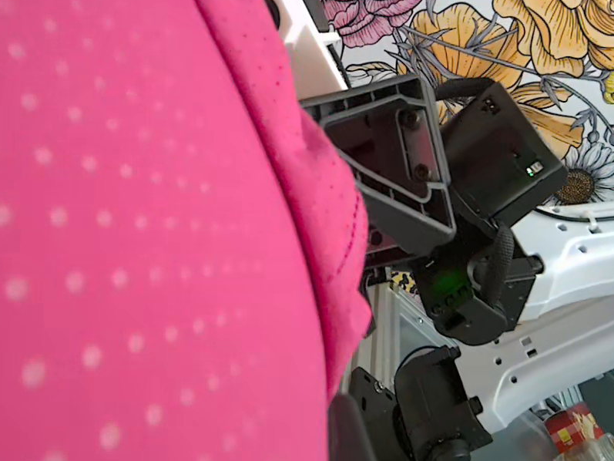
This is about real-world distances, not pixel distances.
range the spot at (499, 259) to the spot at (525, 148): 7.9 cm
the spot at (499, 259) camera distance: 32.7 cm
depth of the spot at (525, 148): 27.2 cm
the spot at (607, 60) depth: 62.9 cm
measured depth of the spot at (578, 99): 66.2 cm
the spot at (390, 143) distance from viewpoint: 21.2 cm
